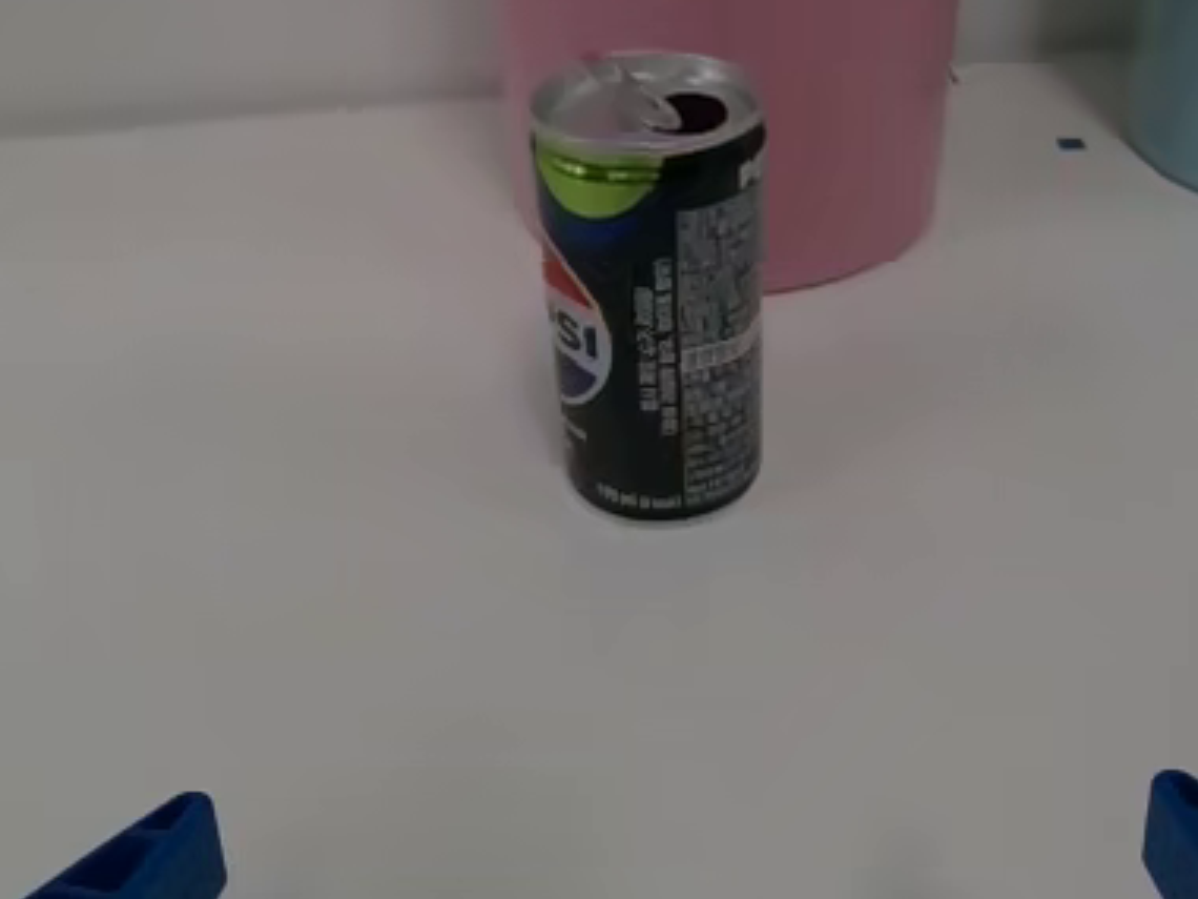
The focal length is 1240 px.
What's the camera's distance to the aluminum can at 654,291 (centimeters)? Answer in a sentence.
The aluminum can at 654,291 appears at a camera distance of 27.3 centimeters.
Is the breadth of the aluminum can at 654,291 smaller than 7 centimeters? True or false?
true
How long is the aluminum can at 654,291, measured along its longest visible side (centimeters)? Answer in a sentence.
The physical length of the aluminum can at 654,291 comes to roughly 11.2 centimeters.
